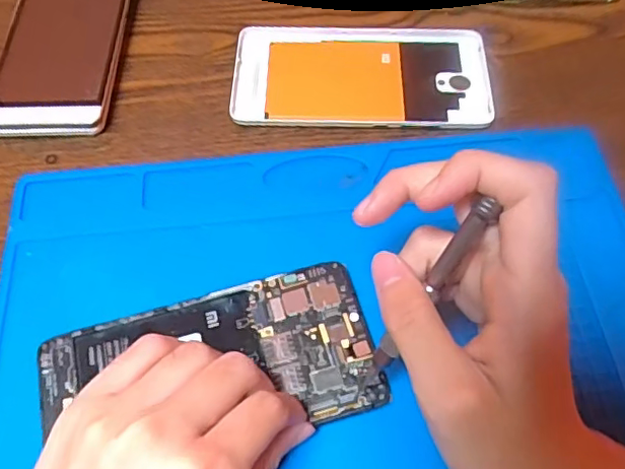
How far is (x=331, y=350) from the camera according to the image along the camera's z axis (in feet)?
0.866

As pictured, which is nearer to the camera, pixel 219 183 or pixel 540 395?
pixel 540 395

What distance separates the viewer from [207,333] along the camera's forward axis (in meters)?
0.273

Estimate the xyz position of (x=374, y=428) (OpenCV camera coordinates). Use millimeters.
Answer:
(27, 83, 248)

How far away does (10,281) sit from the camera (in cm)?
29.0

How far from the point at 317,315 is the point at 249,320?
0.032 meters

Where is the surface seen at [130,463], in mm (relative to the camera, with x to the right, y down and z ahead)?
(-54, 68, 173)

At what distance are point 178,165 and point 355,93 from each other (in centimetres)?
11.4

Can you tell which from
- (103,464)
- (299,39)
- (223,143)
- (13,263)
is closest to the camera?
(103,464)

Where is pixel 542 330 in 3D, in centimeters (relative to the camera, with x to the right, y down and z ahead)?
(7.1, 3.0, 18.0)

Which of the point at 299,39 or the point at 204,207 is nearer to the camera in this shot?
the point at 204,207

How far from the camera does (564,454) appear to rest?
20.1 cm

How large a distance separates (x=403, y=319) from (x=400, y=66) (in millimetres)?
208

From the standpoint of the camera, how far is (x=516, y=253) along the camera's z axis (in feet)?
0.589

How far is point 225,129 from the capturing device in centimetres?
33.9

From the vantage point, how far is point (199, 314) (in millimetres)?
277

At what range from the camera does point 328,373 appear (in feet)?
0.850

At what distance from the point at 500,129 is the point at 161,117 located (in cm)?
19.8

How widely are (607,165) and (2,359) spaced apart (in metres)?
0.327

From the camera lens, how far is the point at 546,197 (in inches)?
7.01

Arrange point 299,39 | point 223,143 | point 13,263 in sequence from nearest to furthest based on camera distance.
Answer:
point 13,263, point 223,143, point 299,39

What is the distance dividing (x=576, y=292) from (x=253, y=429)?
0.591 feet

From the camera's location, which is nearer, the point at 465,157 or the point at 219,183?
the point at 465,157
